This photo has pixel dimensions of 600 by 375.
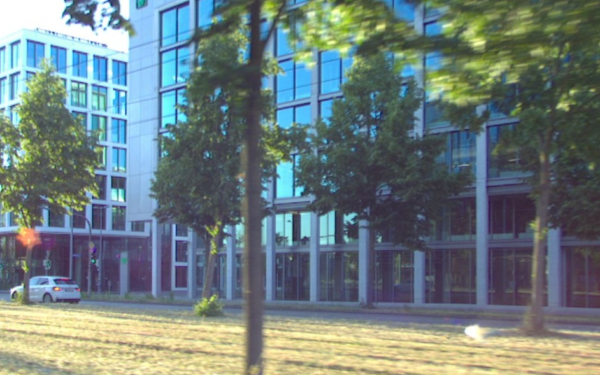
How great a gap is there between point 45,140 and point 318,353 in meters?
19.7

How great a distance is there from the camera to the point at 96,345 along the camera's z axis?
1135cm

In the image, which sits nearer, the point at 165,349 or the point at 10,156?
the point at 165,349

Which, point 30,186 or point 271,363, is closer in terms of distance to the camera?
point 271,363

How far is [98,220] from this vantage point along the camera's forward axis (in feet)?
235

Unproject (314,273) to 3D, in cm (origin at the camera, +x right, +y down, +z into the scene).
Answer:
(97, 585, 4507)

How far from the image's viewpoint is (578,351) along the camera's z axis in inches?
481

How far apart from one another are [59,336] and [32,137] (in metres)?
14.5

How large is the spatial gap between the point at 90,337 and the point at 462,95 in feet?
32.6

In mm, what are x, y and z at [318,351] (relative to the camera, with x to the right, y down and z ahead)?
(317, 2790, 11160)

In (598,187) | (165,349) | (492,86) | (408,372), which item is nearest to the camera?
(492,86)

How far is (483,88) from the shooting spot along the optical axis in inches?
211

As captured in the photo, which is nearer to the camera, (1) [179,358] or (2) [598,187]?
(1) [179,358]

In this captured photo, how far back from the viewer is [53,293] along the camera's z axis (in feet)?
91.3

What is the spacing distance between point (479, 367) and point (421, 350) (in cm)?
243

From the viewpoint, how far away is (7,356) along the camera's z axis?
9340 millimetres

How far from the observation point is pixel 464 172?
31.2m

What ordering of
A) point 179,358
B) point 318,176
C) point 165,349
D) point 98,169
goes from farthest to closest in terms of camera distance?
1. point 318,176
2. point 98,169
3. point 165,349
4. point 179,358

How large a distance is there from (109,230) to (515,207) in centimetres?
4355

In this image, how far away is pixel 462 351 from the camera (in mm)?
11708

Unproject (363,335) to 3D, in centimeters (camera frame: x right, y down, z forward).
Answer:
(141, 327, 1456)

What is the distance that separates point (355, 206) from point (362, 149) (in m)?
2.61

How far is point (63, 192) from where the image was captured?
2488 cm
